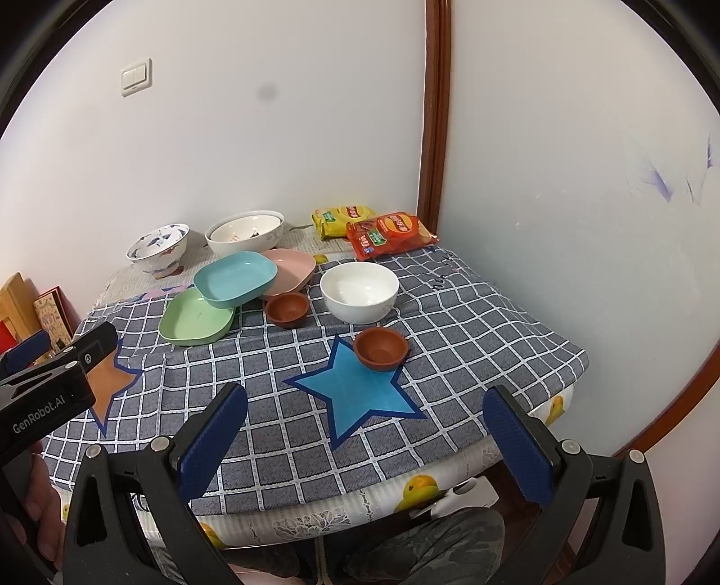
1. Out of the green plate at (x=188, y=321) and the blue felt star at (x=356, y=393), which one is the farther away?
The green plate is more distant.
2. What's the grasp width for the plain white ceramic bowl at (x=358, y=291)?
Just about 11.6 cm.
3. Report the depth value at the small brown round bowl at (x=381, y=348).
Roughly 38.6 cm.
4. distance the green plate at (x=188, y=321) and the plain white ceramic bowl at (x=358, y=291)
Roughly 31.1 cm in a straight line.
